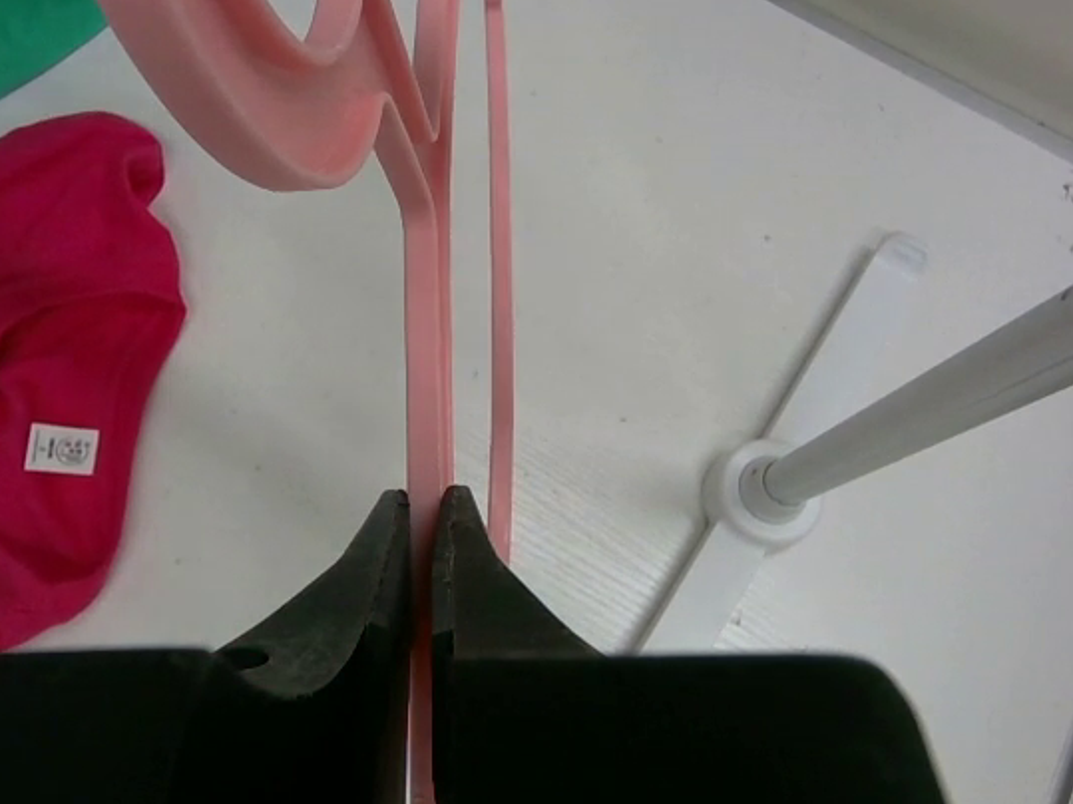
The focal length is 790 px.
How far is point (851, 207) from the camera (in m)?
0.496
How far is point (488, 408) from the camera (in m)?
0.443
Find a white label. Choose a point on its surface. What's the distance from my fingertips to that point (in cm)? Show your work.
Where the fingertips would meet: at (432, 505), depth ≈ 14.9 cm
White label: at (60, 448), depth ≈ 42.2 cm
Forward = object depth - fingertip depth = 42.2 - 14.9 = 27.3 cm
Right of the fingertips ≈ -21.0 cm
Down from the fingertips ≈ 0.5 cm
Distance = √(forward² + right² + down²) = √(27.3² + (-21.0)² + 0.5²) = 34.4 cm
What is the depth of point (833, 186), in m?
0.500
